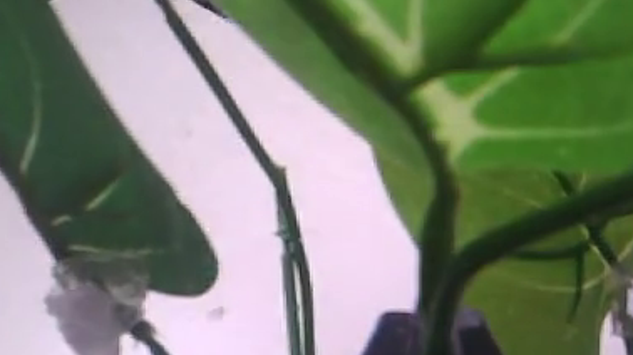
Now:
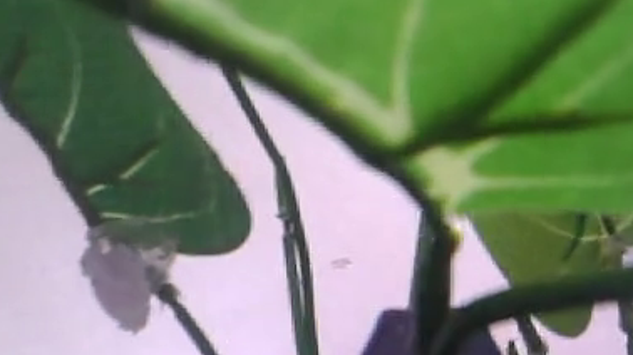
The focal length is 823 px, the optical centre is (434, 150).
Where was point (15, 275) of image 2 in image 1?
out of view
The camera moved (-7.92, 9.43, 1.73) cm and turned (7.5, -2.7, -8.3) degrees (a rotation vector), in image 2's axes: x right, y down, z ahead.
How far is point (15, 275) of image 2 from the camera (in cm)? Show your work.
Same point in image 1: out of view, so can't triangulate
Estimated depth ~ 40.9 cm
